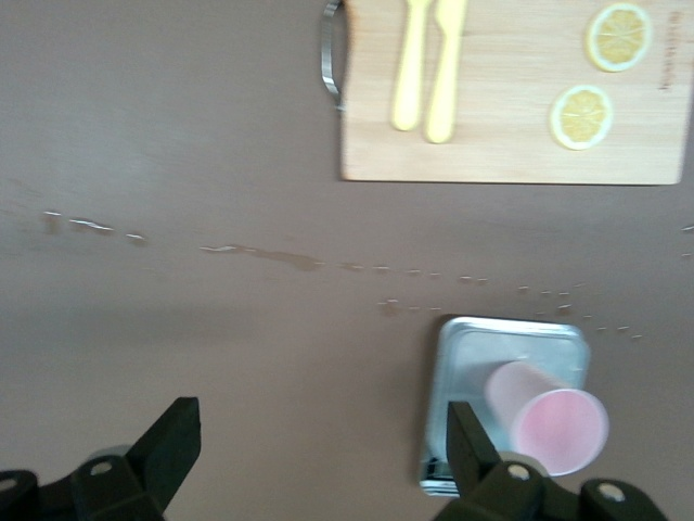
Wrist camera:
Does the cup at (555, 423) measure less than 100 mm from side to side? Answer yes or no.
yes
At what distance from the camera does the cup at (555, 423) appear? Reply in plain English.
The cup at (555, 423) appears at a camera distance of 342 mm.
